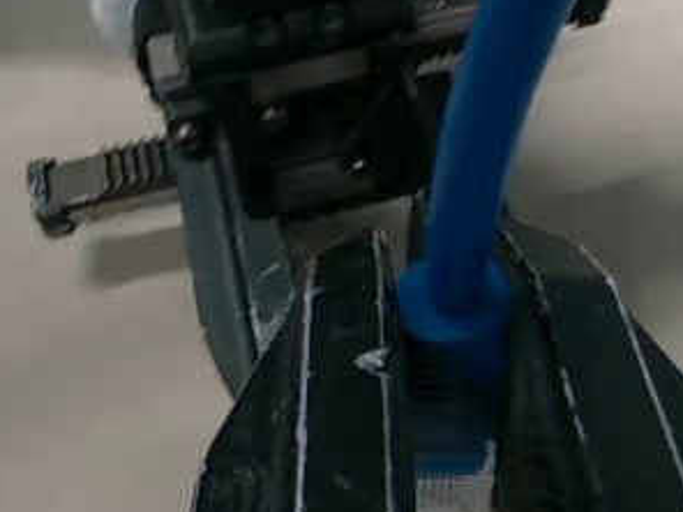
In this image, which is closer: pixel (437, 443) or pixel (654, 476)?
pixel (654, 476)
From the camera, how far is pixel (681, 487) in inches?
~2.5 inches
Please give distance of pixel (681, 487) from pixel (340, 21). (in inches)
~3.2 inches
